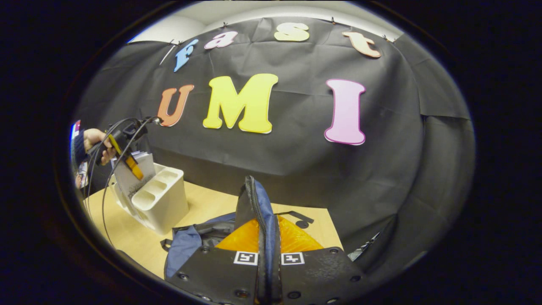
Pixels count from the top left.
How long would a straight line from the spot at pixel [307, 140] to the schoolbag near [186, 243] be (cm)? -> 59.3 cm
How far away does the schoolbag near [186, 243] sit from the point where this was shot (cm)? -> 32.8 cm
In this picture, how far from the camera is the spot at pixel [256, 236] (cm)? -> 9.9 cm
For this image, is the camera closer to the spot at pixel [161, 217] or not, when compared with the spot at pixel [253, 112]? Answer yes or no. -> yes
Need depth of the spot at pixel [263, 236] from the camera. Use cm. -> 9.9 cm
